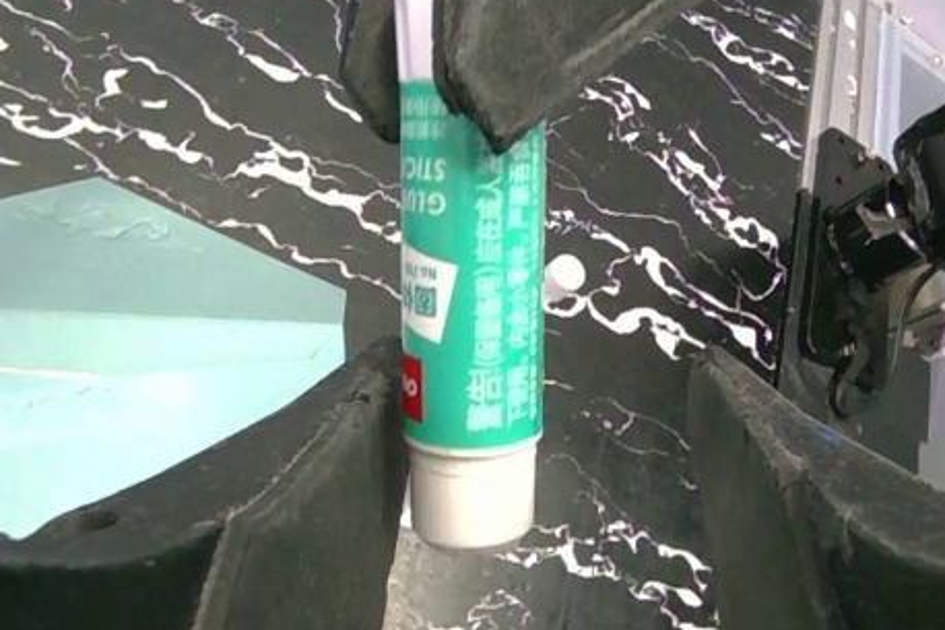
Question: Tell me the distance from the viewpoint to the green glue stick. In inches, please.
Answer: 4.4 inches

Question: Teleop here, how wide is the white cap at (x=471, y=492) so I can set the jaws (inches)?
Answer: 0.7 inches

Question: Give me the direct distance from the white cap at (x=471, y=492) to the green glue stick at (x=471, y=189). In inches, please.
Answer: 1.6 inches

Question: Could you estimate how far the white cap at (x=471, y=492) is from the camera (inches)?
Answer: 4.6 inches

